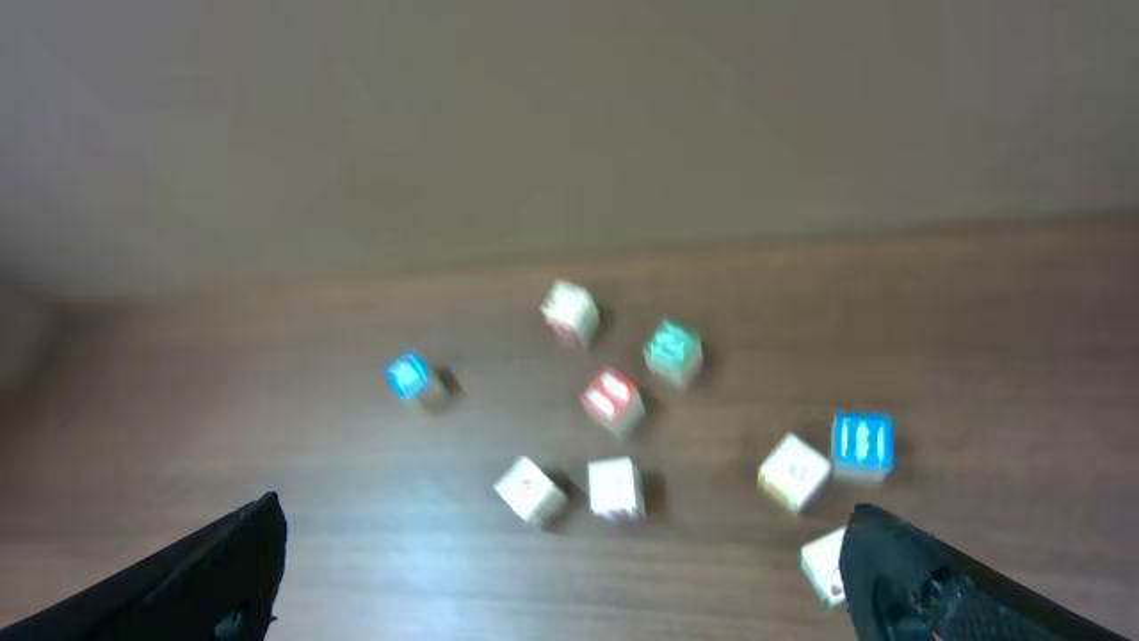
<question>If a robot that mixes up left and right were told to grab the one on the left in this view, which of the green-topped cube seen at <673, 355> or the blue cube seen at <860, 435> would it grab?</question>
<answer>The blue cube.</answer>
<question>If someone named the wrong side of the blue cube seen at <860, 435> for the green-topped cube seen at <673, 355> from the camera's view, which side would the error say: left or right?</question>
<answer>Right.</answer>
